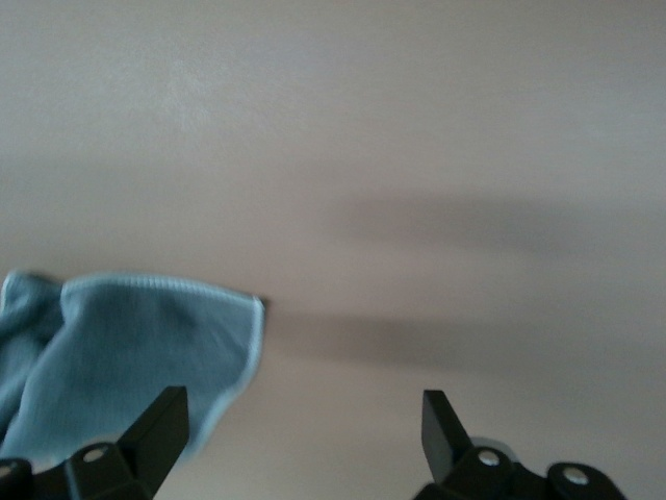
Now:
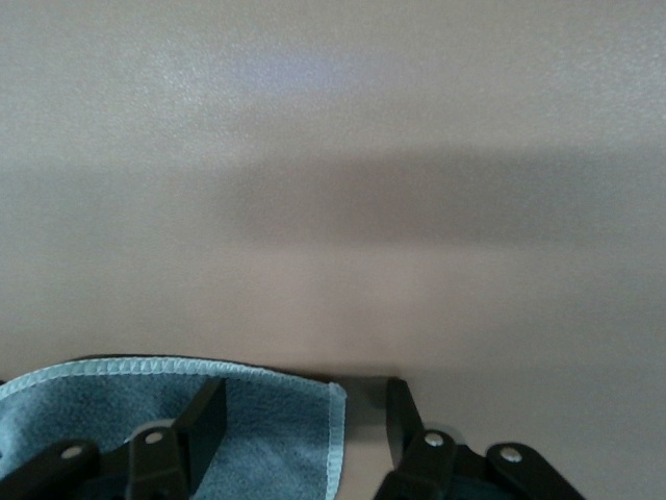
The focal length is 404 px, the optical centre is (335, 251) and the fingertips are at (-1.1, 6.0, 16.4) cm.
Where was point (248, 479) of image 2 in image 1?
[203, 350]
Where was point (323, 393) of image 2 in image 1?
[249, 305]
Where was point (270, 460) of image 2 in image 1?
[216, 341]
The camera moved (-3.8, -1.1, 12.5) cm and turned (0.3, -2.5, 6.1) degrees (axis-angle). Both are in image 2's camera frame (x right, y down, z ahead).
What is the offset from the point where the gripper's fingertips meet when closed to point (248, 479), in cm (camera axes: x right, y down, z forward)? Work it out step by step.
Same point in image 1: (203, 350)
Lens distortion: small
Without the rotation = (203, 350) rotated by (-0.3, 2.5, -6.1) degrees = (233, 363)
Shift in y = 363 - 479 = -116 px
Pixels from centre = 363 - 251 = 112 px
Depth = (focal length · move down - pixels from centre · move ahead) / shift = (404 · (-1.1) - 112 · 12.5) / (-116) = (-444.4 - 1400) / (-116) = -1844.4 / (-116) = 15.9 cm
Right of the camera = (x - centre x) · depth / focal length = (248 - 335) · 15.9 / 404 = -3.4 cm
Down from the camera = (y - centre y) · depth / focal length = (479 - 251) · 15.9 / 404 = 9.0 cm
From the fingertips = (right, down, depth) - fingertips = (-3.4, 9.0, 15.9) - (-1.1, 6.0, 16.4) = (-2.3, 3.0, -0.5) cm
Would the fingertips close on that exact spot? no
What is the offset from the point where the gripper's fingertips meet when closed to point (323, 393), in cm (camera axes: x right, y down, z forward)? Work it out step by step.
Same point in image 1: (249, 305)
Lens distortion: small
Without the rotation = (249, 305) rotated by (-0.3, 2.5, -6.1) degrees = (273, 315)
Shift in y = 315 - 393 = -78 px
Pixels from centre = 315 - 251 = 64 px
Depth = (focal length · move down - pixels from centre · move ahead) / shift = (404 · (-1.1) - 64 · 12.5) / (-78) = (-444.4 - 800) / (-78) = -1244.4 / (-78) = 16.0 cm
Right of the camera = (x - centre x) · depth / focal length = (323 - 335) · 16.0 / 404 = -0.5 cm
Down from the camera = (y - centre y) · depth / focal length = (393 - 251) · 16.0 / 404 = 5.6 cm
From the fingertips = (right, down, depth) - fingertips = (-0.5, 5.6, 16.0) - (-1.1, 6.0, 16.4) = (0.6, -0.4, -0.4) cm
Would the fingertips close on that exact spot? yes
